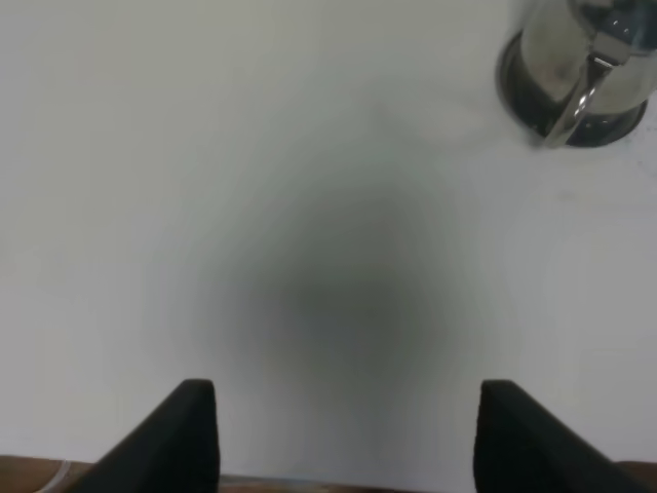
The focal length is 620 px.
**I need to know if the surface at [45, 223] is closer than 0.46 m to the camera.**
yes

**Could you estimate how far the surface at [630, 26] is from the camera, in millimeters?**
Approximately 302 mm.

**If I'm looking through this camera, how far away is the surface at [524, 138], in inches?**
Roughly 15.2 in from the viewpoint.

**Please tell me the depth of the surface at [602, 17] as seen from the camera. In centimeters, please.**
I'd estimate 30.5 cm.

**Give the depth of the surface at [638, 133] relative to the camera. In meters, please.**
The surface at [638, 133] sits about 0.392 m away.

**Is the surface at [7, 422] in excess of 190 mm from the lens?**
yes

